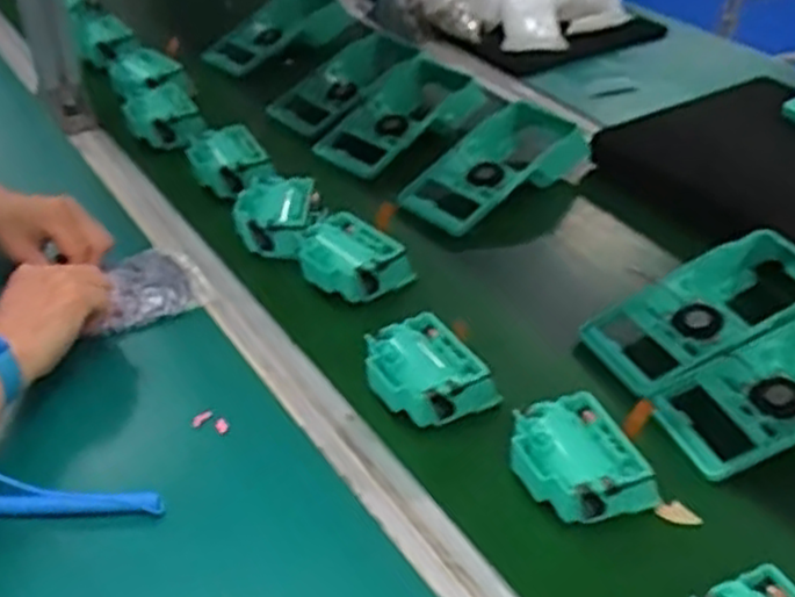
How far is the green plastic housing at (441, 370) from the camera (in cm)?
61.3
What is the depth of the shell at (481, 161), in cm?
85.2
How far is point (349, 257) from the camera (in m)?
0.717
